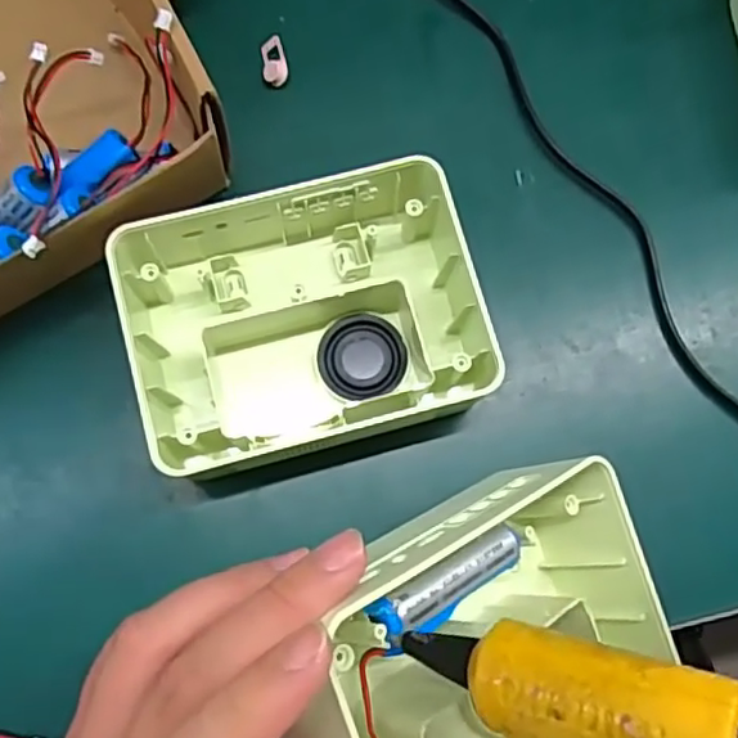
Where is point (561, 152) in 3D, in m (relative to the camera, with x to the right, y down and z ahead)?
(0.093, -0.105, 0.376)

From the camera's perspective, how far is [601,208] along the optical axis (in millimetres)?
370

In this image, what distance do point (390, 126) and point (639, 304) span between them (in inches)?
5.81

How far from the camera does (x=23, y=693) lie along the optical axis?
314 millimetres

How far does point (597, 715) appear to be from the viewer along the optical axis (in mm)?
192

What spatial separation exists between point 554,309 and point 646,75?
5.23 inches

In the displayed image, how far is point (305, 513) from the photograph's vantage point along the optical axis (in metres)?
0.342

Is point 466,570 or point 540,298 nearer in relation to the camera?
point 466,570

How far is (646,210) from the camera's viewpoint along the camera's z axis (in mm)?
369

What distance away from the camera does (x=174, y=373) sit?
348 mm

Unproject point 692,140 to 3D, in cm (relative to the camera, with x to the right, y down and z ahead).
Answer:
(15.9, -11.2, 38.0)

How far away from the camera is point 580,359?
35.7cm

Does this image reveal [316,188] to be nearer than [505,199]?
Yes

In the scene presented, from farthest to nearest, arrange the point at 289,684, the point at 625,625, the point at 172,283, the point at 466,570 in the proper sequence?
the point at 172,283, the point at 625,625, the point at 466,570, the point at 289,684

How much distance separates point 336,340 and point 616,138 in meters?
0.172

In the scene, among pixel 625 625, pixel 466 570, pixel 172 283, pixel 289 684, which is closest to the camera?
pixel 289 684

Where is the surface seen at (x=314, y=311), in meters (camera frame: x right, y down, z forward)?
(-0.024, -0.025, 0.344)

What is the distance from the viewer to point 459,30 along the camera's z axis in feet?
1.267

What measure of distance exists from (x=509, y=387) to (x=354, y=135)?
0.145 meters

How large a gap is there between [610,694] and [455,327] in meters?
0.189

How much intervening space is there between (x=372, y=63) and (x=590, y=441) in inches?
8.36

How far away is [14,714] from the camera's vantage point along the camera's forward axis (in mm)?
311

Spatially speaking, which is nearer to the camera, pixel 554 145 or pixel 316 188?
pixel 316 188
